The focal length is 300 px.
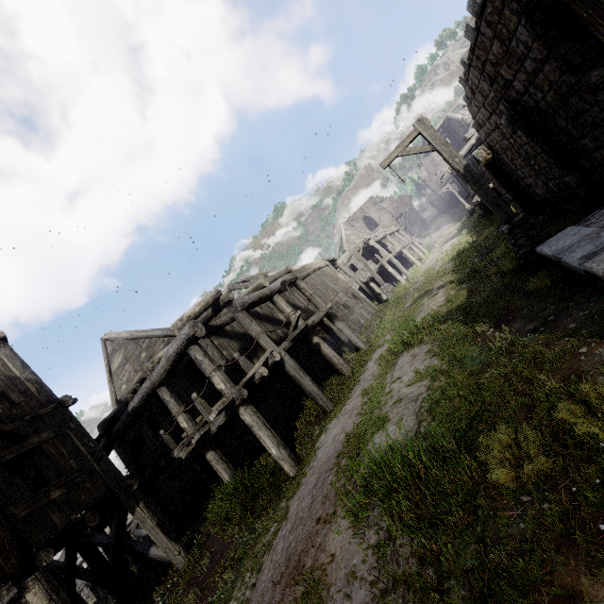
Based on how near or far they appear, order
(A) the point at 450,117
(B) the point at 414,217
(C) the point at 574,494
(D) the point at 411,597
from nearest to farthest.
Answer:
(C) the point at 574,494, (D) the point at 411,597, (A) the point at 450,117, (B) the point at 414,217

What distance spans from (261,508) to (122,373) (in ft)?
35.3

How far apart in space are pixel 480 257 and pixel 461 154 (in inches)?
490

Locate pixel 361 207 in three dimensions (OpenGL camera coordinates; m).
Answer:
(9.49, 15.02, -47.81)

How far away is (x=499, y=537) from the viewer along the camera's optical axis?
2.94 metres

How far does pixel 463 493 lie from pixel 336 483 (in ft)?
8.10

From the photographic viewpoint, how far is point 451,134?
39.5 metres

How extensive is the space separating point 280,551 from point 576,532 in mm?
4247

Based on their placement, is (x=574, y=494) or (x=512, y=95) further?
(x=512, y=95)

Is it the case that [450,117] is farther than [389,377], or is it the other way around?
[450,117]

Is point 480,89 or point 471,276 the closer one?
point 480,89

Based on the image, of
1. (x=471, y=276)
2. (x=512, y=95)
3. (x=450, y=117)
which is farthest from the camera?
(x=450, y=117)

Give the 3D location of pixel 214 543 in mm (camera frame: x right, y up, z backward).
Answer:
(-2253, -6222, -7793)

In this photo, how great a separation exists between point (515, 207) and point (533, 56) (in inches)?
355

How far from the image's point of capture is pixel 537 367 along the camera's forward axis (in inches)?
175

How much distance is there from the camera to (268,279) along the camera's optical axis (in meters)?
14.9

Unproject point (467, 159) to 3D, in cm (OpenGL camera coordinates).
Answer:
(2168, 1872, -3953)

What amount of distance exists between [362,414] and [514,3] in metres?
8.51

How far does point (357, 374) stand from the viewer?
1070 cm

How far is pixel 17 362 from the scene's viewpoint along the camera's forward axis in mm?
8141

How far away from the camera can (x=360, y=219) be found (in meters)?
48.2

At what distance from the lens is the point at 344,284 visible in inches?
906

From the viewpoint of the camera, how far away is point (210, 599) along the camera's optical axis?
18.4 feet
